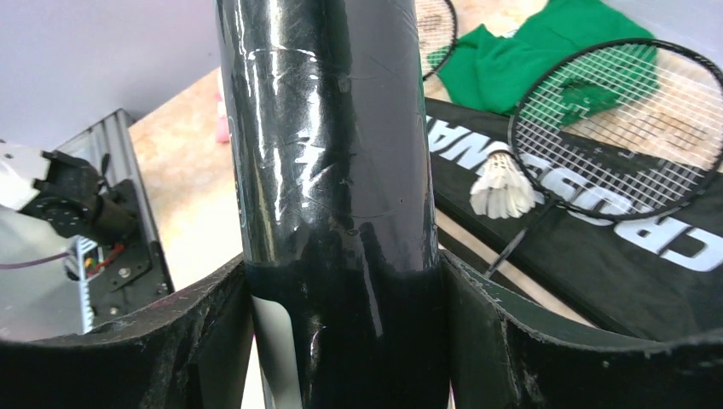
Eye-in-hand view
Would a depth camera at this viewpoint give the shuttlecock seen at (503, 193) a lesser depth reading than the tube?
no
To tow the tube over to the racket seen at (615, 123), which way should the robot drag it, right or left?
right
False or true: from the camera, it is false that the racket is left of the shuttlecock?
true
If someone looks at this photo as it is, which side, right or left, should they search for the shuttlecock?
right
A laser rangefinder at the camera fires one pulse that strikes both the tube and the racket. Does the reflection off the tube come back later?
no
